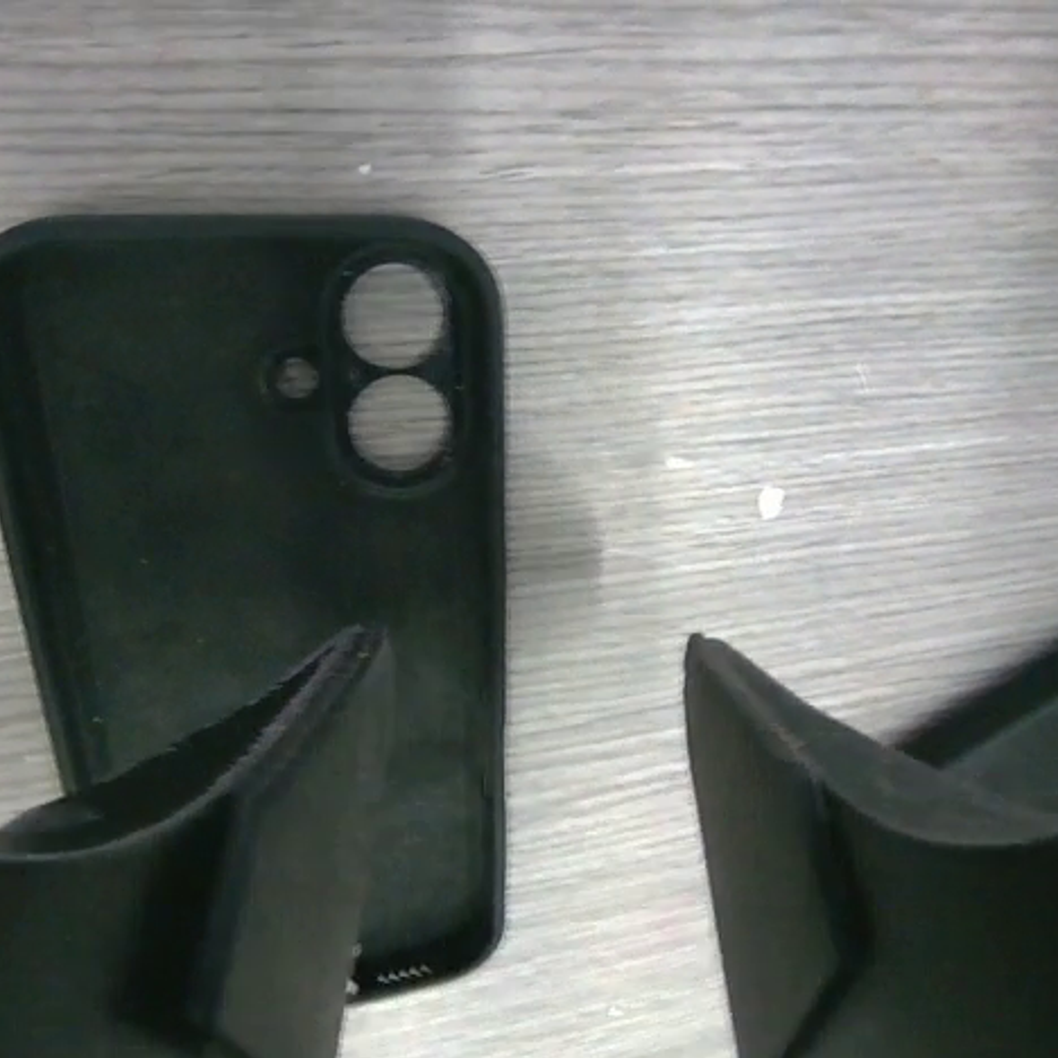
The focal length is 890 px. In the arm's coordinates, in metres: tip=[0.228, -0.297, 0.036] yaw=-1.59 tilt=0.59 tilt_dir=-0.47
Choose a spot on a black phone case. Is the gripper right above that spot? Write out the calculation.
Black phone case: pixel (215, 568)
Where the gripper would land: (506, 611)
Offset right in the image ≈ -0.050 m
Offset up in the image ≈ 0.014 m
Image right, in the arm's axes = (cos(yaw), sin(yaw)) = (cos(-1.59), sin(-1.59)) = (-0.019, -1.000)
Image up, in the arm's axes = (-sin(yaw), cos(yaw)) = (1.000, -0.019)
Move = offset right × image right + offset up × image up = -0.050 × (-0.019, -1.000) + 0.014 × (1.000, -0.019) = (0.015, 0.050) m
Goal = tip + move = (0.228, -0.297) + (0.015, 0.050) = (0.243, -0.247) m
Distance to move = √(0.015² + 0.050²) = 0.052 m
Lined up (within 0.02 m)? 0.052 ≥ 0.02, so no
